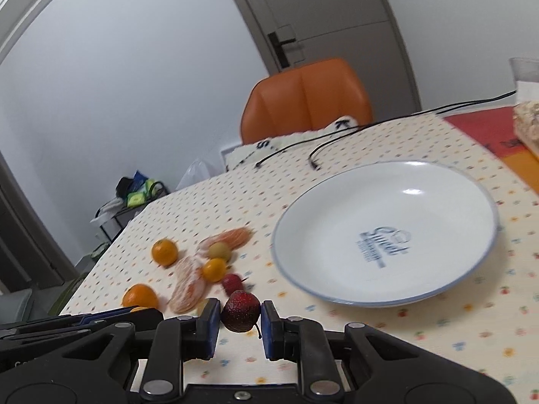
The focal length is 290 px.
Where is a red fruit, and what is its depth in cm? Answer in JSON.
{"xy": [241, 310], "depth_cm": 12.9}
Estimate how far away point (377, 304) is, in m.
0.16
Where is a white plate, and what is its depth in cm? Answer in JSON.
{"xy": [387, 232], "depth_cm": 24.8}
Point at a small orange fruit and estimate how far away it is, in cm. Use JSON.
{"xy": [165, 253], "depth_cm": 37.3}
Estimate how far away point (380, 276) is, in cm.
21.2
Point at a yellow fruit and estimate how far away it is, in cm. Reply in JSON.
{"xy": [214, 270], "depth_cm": 30.2}
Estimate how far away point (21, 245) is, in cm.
241.6
